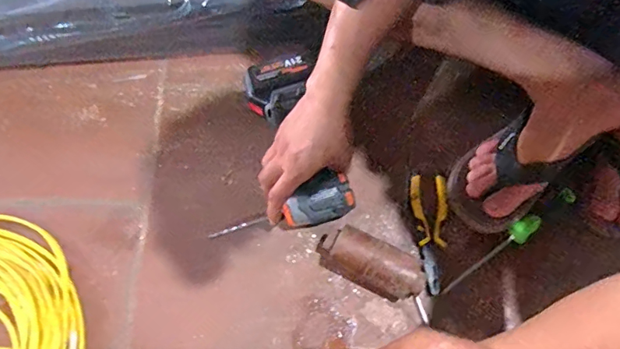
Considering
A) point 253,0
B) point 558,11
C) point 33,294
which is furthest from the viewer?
point 253,0

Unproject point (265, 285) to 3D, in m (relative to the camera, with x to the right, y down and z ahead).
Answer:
(-0.060, 0.151, 0.622)

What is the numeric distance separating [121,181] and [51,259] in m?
0.14

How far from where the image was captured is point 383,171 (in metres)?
0.67

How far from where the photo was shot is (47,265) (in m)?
0.62

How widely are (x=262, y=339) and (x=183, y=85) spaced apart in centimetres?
40.2

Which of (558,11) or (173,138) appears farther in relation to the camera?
(173,138)

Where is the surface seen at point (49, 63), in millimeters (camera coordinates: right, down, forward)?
(-414, -176, 727)

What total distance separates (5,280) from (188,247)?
0.797ft

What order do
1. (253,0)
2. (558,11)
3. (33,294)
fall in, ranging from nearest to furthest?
(558,11) → (33,294) → (253,0)

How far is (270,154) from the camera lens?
605 mm

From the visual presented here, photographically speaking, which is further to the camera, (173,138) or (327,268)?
(173,138)

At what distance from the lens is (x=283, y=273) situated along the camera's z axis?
24.70 inches

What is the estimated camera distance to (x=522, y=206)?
0.61 metres

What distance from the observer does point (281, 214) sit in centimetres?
62.0

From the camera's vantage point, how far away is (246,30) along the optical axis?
2.372 feet

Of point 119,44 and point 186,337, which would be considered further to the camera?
point 119,44

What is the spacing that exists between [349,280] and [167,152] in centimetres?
33.5

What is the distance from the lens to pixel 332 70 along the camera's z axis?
53.1 centimetres

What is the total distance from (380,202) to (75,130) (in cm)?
48.3

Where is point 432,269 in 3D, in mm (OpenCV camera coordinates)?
(164, 126, 611)

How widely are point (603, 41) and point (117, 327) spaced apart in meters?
0.69

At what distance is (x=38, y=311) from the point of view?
23.03 inches
